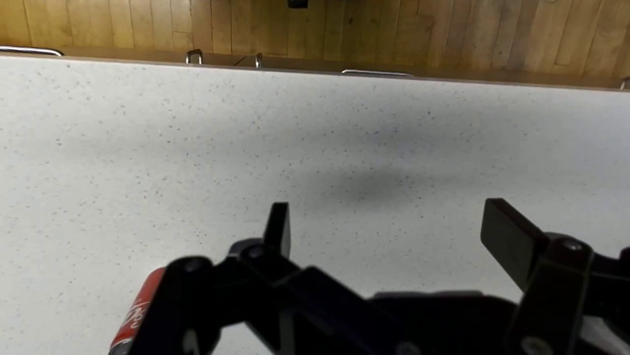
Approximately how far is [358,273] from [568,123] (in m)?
0.291

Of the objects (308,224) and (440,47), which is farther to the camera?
(440,47)

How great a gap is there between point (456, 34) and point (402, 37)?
184 millimetres

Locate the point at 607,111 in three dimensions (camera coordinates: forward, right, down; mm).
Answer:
(398, 320, -69)

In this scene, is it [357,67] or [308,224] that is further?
[357,67]

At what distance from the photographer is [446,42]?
3.892ft

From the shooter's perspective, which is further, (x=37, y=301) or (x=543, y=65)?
(x=543, y=65)

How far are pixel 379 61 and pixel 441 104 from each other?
0.865 m

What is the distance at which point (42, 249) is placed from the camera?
0.380 metres

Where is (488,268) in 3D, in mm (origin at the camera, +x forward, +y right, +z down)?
(456, 216, 121)

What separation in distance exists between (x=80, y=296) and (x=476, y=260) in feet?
1.538

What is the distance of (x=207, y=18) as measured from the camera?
107.8cm

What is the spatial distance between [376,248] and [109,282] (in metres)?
0.306

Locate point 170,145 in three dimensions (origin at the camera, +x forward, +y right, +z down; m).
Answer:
(0.357, -0.147, -0.028)

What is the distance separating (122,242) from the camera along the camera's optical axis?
0.388 m

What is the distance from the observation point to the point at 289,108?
35.7cm

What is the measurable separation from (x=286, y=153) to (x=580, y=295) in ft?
1.012

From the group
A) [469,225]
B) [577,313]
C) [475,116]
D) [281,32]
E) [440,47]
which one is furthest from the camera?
[440,47]

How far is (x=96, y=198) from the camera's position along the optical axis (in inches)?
14.48

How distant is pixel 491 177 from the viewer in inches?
16.15

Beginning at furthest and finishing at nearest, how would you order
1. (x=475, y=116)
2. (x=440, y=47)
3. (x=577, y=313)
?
(x=440, y=47), (x=475, y=116), (x=577, y=313)

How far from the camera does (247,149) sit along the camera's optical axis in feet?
1.205

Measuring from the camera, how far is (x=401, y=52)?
1180mm
